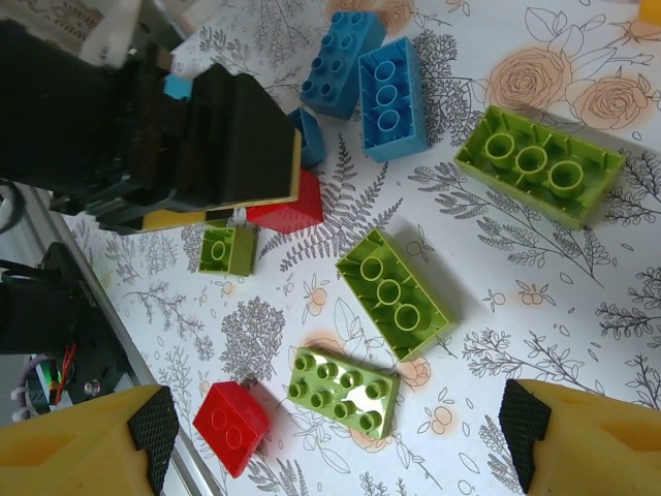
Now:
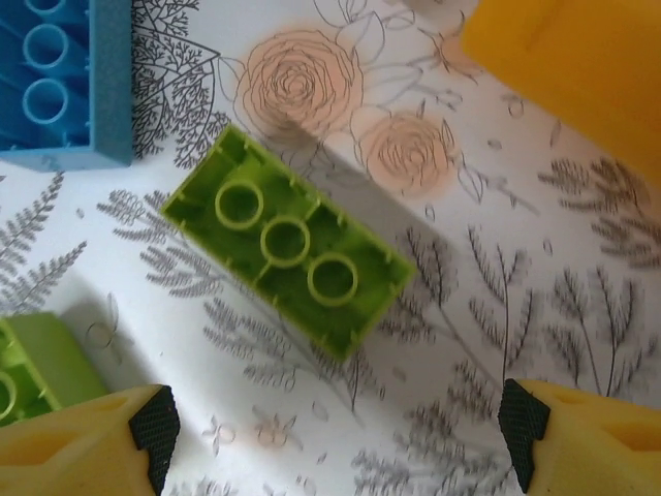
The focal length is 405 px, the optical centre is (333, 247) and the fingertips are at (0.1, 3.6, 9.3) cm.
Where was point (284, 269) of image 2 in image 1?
[531, 178]
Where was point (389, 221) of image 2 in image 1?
[603, 145]
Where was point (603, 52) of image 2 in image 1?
out of view
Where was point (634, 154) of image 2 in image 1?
out of view
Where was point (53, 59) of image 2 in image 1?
[390, 100]
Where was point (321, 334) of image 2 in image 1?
[561, 207]
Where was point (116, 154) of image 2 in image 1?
[423, 140]
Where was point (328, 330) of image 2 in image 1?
[566, 206]
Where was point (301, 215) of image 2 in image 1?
[539, 144]
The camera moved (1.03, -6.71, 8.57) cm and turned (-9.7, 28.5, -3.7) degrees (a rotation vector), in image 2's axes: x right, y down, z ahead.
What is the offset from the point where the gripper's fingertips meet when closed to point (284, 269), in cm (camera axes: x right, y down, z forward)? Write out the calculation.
Same point in image 1: (531, 178)
Lens distortion: small
With the camera's turn undone = (531, 178) rotated by (9.7, -28.5, 3.7) degrees = (324, 121)
Shift in y = 121 − 269 = -148 px
Pixels from centre = 121 − 247 = -126 px
Depth = (focal length × move down − pixels from centre × move ahead) / shift = (405 × (-6.71) − (-126) × 8.57) / (-148) = (-2717.55 − (-1079.82)) / (-148) = -1637.73 / (-148) = 11.1 cm
Right of the camera = (x − centre x) × depth / focal length = (284 − 333) × 11.1 / 405 = -1.3 cm
Down from the camera = (y − centre y) × depth / focal length = (269 − 247) × 11.1 / 405 = 0.6 cm
From the fingertips = (right, down, depth) − fingertips = (-1.3, 0.6, 11.1) − (0.1, 3.6, 9.3) = (-1.4, -3.0, 1.8) cm
Between the fingers? no
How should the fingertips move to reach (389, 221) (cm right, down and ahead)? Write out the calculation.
Same point in image 1: (603, 145)
Lens distortion: small
With the camera's turn undone = (603, 145) rotated by (9.7, -28.5, 3.7) degrees = (383, 102)
Shift in y = 102 − 221 = -119 px
Pixels from centre = 102 − 247 = -145 px
Depth = (focal length × move down − pixels from centre × move ahead) / shift = (405 × (-6.71) − (-145) × 8.57) / (-119) = (-2717.55 − (-1242.65)) / (-119) = -1474.9 / (-119) = 12.4 cm
Right of the camera = (x − centre x) × depth / focal length = (389 − 333) × 12.4 / 405 = 1.7 cm
Down from the camera = (y − centre y) × depth / focal length = (221 − 247) × 12.4 / 405 = -0.8 cm
From the fingertips = (right, down, depth) − fingertips = (1.7, -0.8, 12.4) − (0.1, 3.6, 9.3) = (1.6, -4.4, 3.1) cm
Between the fingers? no
